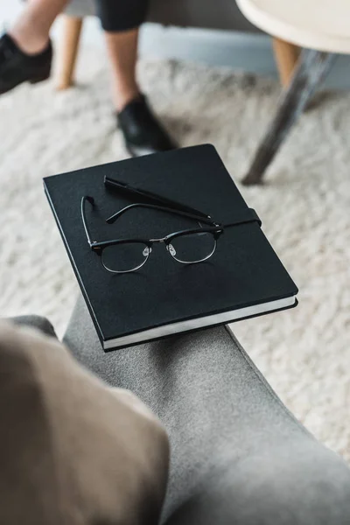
**Question:** For a 2.3 centimeters opening, is the black pen narrow enough? Answer yes or no.
**Answer:** Yes.

**Question:** depth from camera for the black notebook
In centimeters, please. A rough figure will do.
**Answer:** 108 centimeters.

**Question:** Work out how long the eyeglasses is. In centimeters, please. A rough figure will do.
**Answer:** 14 centimeters.

**Question:** distance from camera to the eyeglass frame (centimeters)? A rough figure will do.
**Answer:** 109 centimeters.

**Question:** Need the eyeglass frame's length. In centimeters, please. A rough figure will do.
**Answer:** 15 centimeters.

